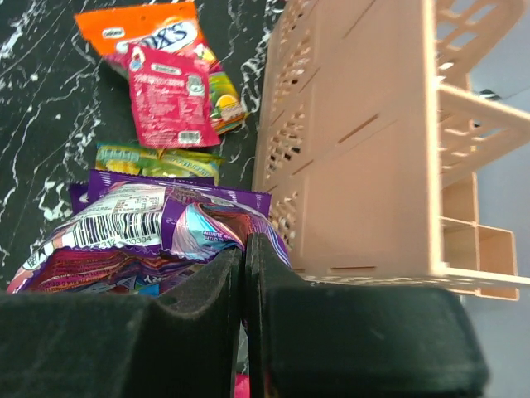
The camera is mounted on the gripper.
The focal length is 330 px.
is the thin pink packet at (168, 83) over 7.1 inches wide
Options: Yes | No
No
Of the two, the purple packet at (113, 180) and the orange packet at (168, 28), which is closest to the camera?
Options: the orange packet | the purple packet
the purple packet
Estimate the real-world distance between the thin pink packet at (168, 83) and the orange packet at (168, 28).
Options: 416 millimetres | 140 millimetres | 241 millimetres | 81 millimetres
81 millimetres
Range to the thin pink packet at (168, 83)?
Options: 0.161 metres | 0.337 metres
0.337 metres
